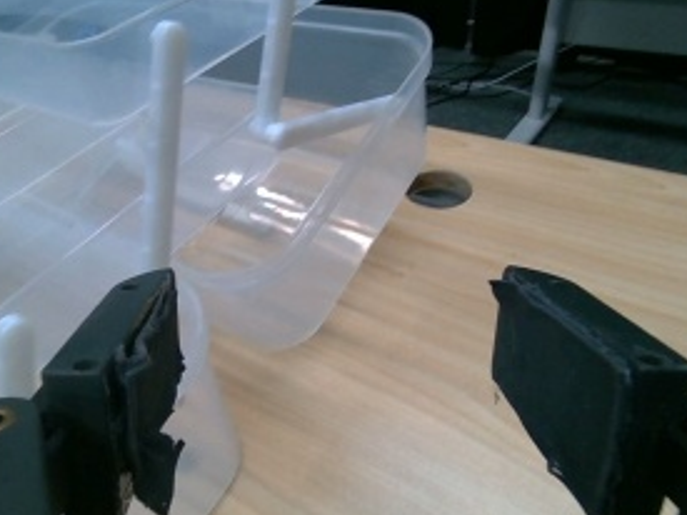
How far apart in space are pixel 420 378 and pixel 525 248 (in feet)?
0.411

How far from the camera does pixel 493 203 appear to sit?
15.82 inches

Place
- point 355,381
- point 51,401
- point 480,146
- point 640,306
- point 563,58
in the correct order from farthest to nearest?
point 563,58
point 480,146
point 640,306
point 355,381
point 51,401

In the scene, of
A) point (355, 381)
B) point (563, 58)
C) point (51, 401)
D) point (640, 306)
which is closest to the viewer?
point (51, 401)

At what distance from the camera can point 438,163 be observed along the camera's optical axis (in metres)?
0.444

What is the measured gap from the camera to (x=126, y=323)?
7.9cm

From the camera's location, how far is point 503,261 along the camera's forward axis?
0.358m

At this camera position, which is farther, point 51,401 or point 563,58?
point 563,58

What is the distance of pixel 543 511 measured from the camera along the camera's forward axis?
0.795 feet

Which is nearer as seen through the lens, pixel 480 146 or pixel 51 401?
pixel 51 401

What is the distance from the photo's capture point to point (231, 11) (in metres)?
0.186

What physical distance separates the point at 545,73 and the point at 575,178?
1.300 meters

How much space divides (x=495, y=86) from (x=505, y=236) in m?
1.652

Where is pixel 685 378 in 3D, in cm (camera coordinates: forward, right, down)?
(7.1, 4.2, 1.5)

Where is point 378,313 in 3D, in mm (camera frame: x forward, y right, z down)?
(331, 20, 34)

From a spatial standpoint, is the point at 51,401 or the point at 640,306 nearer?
the point at 51,401

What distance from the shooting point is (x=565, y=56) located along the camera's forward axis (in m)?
1.910

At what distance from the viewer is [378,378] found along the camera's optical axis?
0.972 feet

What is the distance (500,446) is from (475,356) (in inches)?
2.11

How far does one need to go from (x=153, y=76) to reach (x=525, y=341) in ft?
0.432

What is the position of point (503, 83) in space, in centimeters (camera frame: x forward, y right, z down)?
(188.2, 52.9, -58.1)

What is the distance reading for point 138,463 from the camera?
7.4 cm

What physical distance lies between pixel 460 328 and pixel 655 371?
0.828ft
